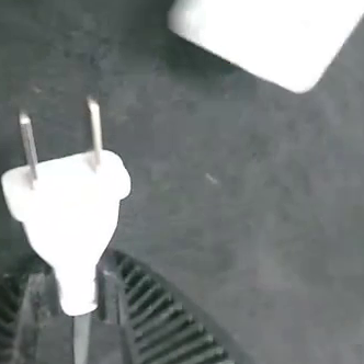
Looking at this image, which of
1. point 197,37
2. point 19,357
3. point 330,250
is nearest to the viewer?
point 19,357

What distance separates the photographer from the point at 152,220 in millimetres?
151

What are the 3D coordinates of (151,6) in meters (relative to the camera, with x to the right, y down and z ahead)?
(-0.007, -0.041, 0.120)

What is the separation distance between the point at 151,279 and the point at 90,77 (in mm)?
51

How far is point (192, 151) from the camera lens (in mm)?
145

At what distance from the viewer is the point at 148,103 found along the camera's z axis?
0.432ft

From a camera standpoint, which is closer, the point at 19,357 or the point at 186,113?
the point at 19,357

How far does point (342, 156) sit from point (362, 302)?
3.17 inches

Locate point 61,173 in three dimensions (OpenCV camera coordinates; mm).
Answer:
(-26, -2, 105)

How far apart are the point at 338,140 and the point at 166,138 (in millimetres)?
62

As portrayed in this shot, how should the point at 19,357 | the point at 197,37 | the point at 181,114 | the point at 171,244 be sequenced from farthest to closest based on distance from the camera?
the point at 171,244, the point at 181,114, the point at 197,37, the point at 19,357

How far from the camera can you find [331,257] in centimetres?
19.9

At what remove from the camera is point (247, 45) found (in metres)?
0.115

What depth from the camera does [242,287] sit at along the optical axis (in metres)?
0.185

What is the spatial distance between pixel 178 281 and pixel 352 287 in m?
0.085

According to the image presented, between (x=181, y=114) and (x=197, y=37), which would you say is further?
(x=181, y=114)

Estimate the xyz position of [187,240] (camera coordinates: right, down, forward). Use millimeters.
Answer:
(2, 19, 161)

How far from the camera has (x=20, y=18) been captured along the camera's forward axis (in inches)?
4.22

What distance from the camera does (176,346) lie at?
0.312 feet

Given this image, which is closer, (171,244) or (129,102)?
(129,102)

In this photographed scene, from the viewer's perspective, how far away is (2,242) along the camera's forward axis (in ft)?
0.429

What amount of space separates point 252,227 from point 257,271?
0.069 feet

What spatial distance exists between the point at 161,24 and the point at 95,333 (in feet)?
0.330
